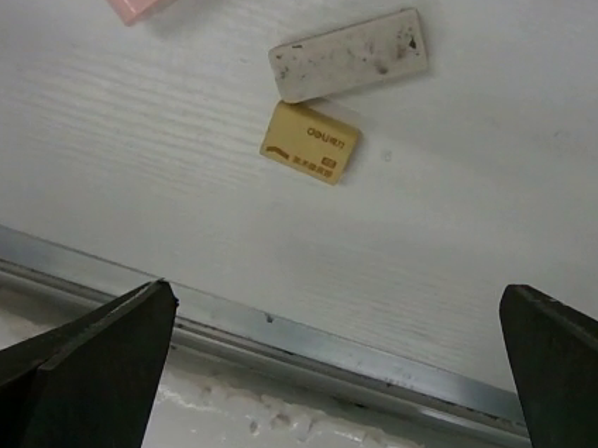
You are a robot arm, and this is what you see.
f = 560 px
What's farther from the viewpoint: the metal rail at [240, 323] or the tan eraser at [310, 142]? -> metal rail
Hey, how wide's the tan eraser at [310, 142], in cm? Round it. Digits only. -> 2
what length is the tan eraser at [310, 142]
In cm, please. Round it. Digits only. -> 3
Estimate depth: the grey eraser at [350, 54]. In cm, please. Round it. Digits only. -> 19
